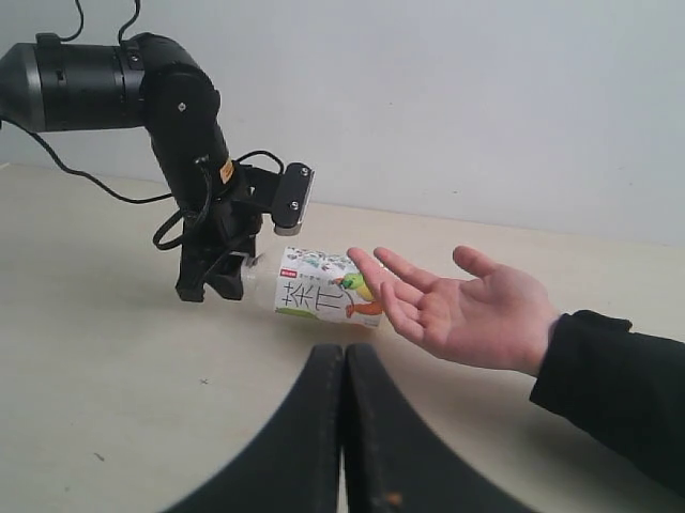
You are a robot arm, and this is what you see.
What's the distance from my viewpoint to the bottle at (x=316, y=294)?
About 498 millimeters.
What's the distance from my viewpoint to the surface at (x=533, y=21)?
About 591 millimeters.
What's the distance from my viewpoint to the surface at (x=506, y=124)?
About 660 millimeters.
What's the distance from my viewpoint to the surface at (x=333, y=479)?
About 70 millimeters.
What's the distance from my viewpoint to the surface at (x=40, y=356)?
About 548 millimeters.
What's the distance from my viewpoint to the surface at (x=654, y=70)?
About 579 millimeters.
